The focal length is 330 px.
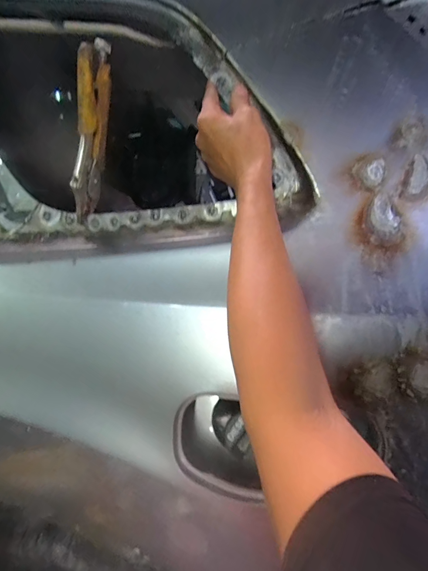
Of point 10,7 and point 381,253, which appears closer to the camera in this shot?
point 381,253

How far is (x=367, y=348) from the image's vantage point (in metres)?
0.37

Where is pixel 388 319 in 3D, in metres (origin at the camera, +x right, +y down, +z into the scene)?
(0.194, 0.038, 0.364)

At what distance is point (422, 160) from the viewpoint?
14.71 inches

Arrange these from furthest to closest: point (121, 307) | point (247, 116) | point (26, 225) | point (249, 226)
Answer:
point (26, 225)
point (121, 307)
point (247, 116)
point (249, 226)

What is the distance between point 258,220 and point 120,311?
21.9 cm

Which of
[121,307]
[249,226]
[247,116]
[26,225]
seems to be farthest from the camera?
[26,225]

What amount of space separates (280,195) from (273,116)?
0.300 ft

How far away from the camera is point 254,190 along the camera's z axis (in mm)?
325

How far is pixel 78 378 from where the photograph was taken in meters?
0.42

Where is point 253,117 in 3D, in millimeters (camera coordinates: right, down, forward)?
(43, -185, 358)

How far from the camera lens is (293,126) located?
1.244 feet

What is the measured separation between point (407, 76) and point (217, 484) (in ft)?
1.79

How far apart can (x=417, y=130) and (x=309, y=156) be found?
122 mm

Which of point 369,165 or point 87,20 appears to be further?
point 87,20

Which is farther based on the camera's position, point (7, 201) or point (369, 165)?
point (7, 201)

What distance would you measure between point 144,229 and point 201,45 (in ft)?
0.80

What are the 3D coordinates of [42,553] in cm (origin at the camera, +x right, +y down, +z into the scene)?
(-33.3, 52.1, 63.4)

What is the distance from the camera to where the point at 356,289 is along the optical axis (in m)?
0.37

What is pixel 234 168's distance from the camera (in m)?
0.36

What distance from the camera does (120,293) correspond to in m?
0.42

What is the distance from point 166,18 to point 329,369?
1.596 feet

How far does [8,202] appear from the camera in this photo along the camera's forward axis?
0.49 m
